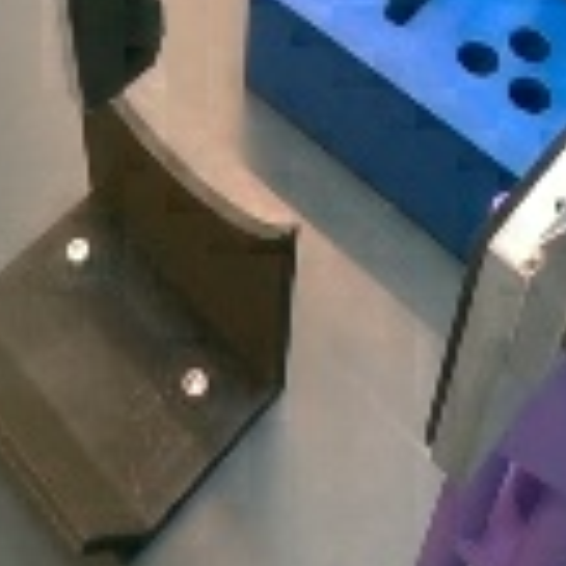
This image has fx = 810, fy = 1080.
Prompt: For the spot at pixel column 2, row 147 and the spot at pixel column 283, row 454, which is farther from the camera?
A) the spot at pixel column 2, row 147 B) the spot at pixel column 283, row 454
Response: A)

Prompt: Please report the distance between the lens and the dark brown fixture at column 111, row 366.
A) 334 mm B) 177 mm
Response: A)

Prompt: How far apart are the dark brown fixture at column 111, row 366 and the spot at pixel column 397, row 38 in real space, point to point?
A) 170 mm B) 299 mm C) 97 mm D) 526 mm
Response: A)

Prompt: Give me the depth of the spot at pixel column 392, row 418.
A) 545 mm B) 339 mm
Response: B)

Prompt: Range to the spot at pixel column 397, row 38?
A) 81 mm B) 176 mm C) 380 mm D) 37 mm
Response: C)

